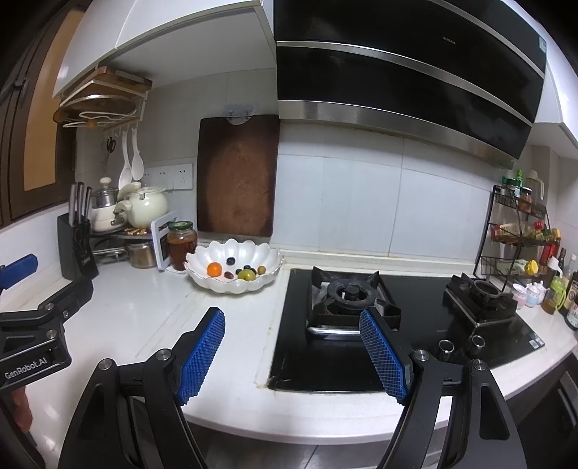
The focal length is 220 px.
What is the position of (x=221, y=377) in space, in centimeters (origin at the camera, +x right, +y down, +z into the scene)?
(-11.7, 21.8, 31.7)

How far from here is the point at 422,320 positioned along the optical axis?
46.9 cm

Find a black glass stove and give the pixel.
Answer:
(328, 359)

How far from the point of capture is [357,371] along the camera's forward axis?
33.9cm

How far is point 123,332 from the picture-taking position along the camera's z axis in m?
0.361

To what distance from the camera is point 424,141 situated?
1.940 feet

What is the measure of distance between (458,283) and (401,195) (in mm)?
345

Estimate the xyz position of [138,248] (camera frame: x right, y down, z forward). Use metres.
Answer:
(-0.500, 0.001, 0.602)

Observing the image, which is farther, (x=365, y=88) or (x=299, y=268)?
(x=299, y=268)

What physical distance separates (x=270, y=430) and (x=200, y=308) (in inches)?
13.38

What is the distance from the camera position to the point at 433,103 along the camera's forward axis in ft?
1.394

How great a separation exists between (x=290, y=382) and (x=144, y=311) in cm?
38.8

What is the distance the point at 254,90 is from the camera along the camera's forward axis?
0.584 metres

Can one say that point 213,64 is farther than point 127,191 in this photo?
No

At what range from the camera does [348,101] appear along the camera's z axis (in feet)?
1.555

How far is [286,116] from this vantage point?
537 mm

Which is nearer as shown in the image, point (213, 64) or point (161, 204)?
point (213, 64)

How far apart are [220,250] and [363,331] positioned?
2.193 ft
